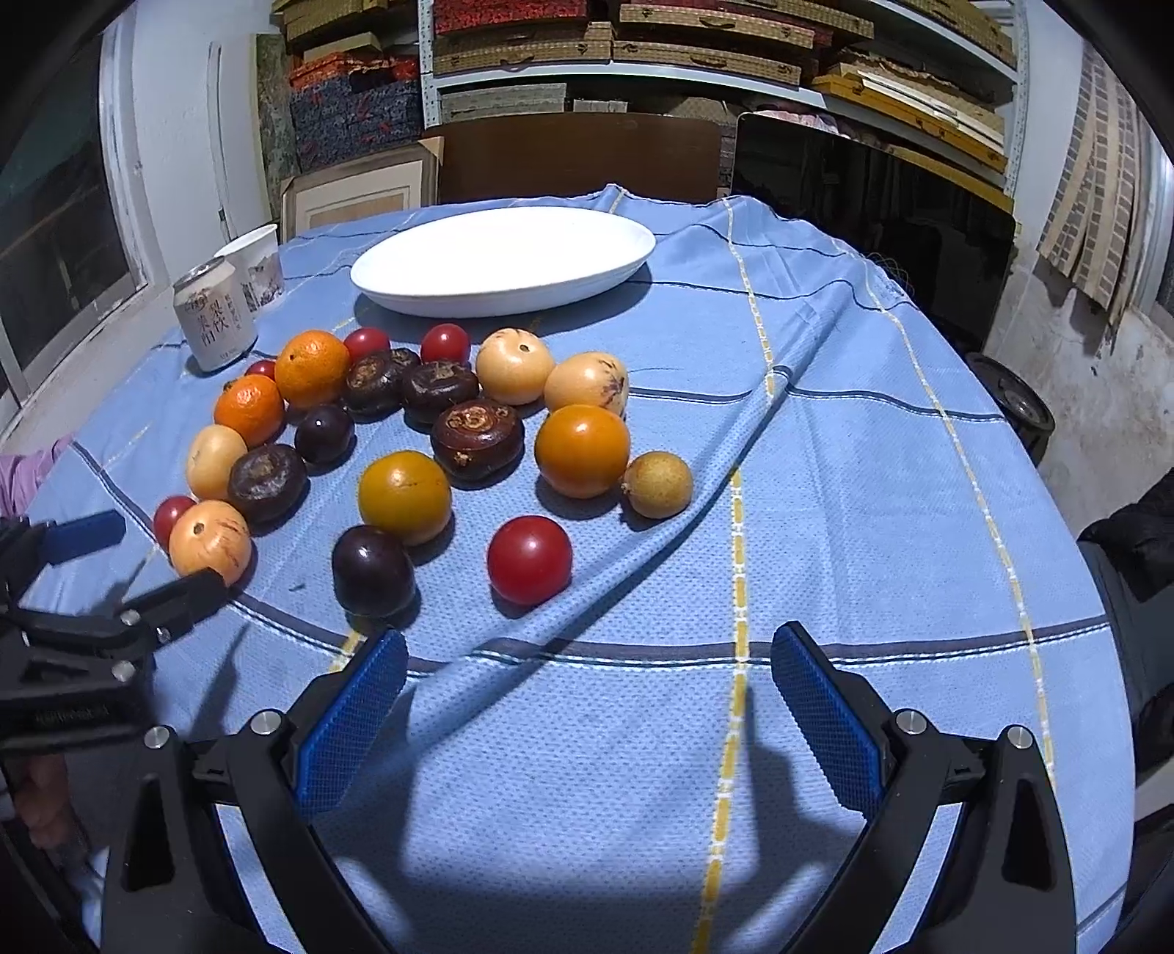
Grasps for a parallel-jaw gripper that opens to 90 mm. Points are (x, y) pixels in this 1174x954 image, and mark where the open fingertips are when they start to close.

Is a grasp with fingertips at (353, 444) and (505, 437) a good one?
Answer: No

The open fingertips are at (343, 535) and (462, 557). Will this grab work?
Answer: Yes

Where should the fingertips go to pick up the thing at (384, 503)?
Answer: [[331, 520], [507, 516]]

